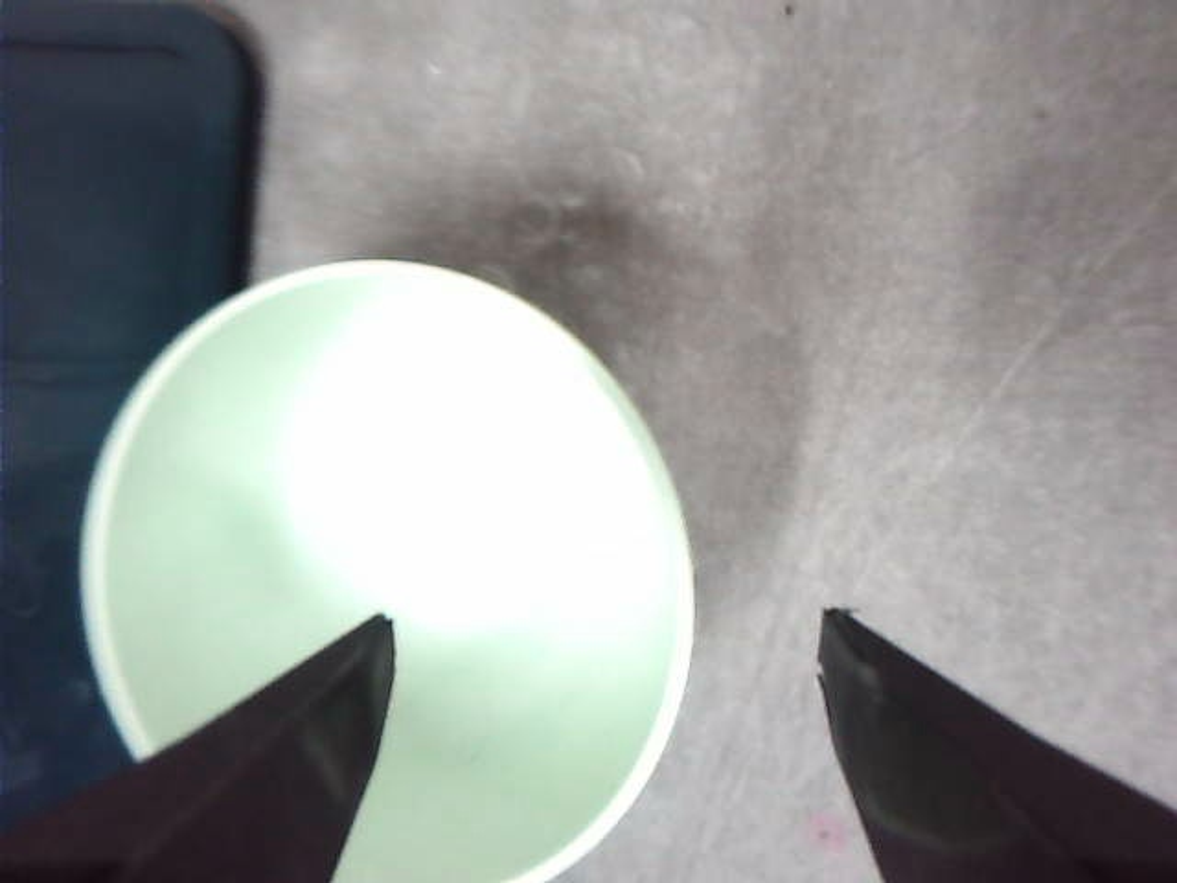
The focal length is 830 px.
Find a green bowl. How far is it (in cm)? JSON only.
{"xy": [374, 436], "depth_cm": 23.4}
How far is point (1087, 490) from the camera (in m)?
0.197
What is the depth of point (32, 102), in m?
0.245
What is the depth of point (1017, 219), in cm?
19.7
